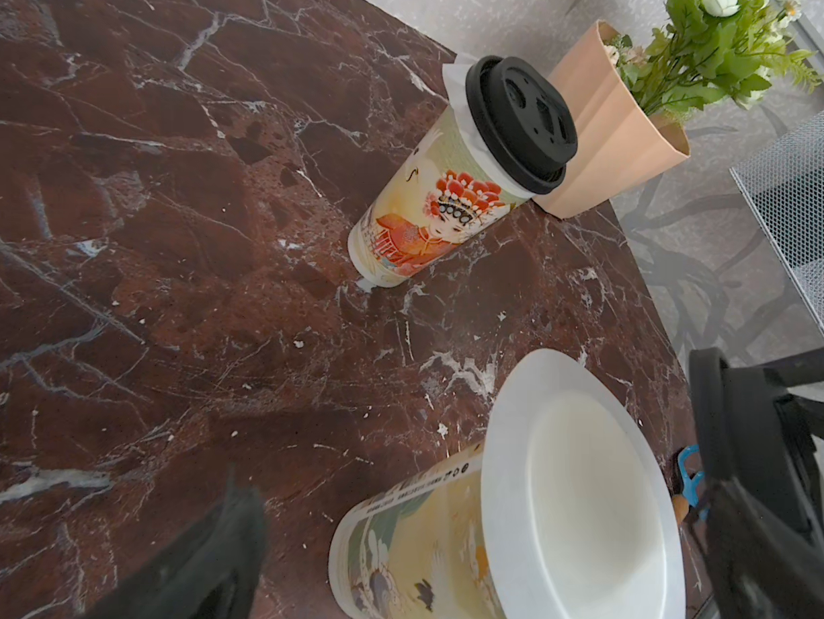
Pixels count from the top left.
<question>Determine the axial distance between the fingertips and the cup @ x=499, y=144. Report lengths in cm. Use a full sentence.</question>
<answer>Projected onto the approach axis, the distance from the fingertips to the cup @ x=499, y=144 comes to 19.4cm.</answer>
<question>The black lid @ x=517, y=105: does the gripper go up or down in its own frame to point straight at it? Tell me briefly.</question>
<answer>It's up in the gripper's frame.</answer>
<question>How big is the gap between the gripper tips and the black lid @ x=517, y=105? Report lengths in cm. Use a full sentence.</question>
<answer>Measured at the fingertips, my distance to the black lid @ x=517, y=105 is 21.3cm.</answer>
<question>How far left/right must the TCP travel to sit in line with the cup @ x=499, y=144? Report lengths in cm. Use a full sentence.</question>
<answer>Seen from the wrist camera, the cup @ x=499, y=144 is offset from the fingertips by 1.1cm right.</answer>
